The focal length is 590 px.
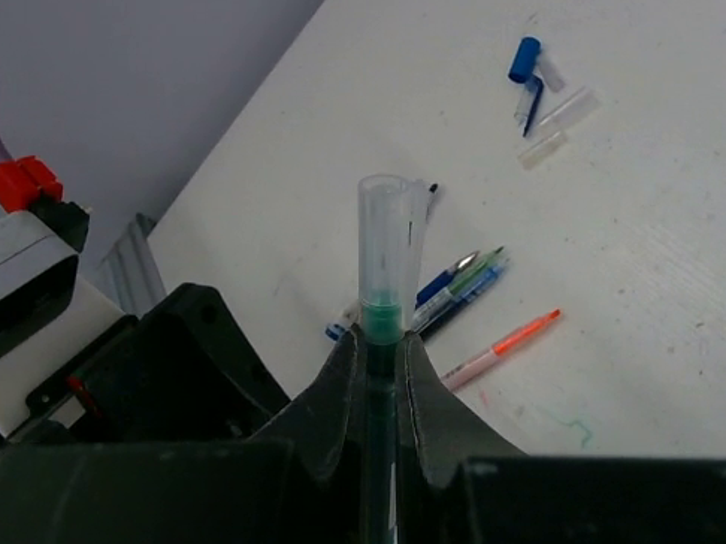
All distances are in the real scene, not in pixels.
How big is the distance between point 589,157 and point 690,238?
0.281 feet

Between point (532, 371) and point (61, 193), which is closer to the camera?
point (61, 193)

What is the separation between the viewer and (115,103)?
2.182 ft

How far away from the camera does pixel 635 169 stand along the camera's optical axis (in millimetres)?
339

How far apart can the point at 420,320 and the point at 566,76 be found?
197 millimetres

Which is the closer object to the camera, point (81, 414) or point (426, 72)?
point (81, 414)

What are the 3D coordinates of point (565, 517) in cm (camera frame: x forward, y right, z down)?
(3.2, 1.1, 1.3)

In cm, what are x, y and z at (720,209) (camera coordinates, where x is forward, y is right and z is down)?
(29.9, 18.9, -3.3)

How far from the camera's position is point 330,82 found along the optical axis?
23.15 inches

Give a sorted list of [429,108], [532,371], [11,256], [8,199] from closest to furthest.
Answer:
[11,256] → [8,199] → [532,371] → [429,108]

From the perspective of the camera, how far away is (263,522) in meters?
0.036

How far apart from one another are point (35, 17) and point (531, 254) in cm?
54.1

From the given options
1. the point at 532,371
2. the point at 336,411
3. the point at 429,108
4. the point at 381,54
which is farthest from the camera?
the point at 381,54

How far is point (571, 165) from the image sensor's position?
0.370 m

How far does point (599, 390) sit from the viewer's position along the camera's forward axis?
31.0 centimetres

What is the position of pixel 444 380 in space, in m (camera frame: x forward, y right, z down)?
(0.367, 0.051, 0.067)

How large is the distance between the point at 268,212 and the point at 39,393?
0.379 m

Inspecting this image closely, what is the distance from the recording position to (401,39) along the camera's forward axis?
1.769 ft

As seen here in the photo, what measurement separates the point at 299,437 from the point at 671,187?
0.308 metres

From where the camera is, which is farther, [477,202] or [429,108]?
[429,108]

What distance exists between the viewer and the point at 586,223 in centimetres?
34.9

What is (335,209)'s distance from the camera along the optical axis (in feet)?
1.675

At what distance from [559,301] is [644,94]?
14.0 cm
